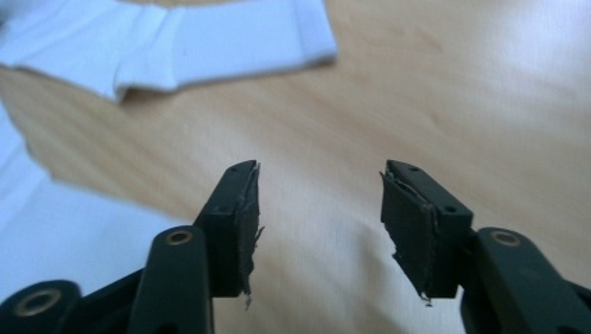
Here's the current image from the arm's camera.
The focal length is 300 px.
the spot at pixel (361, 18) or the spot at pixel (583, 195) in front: The spot at pixel (583, 195)
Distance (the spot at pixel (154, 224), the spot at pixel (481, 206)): 16 centimeters
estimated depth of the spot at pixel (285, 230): 14 centimeters
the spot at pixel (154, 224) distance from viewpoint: 15 centimeters
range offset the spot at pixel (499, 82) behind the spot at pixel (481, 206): 3 centimeters
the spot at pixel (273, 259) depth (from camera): 14 centimeters
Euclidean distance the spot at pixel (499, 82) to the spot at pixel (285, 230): 14 centimeters
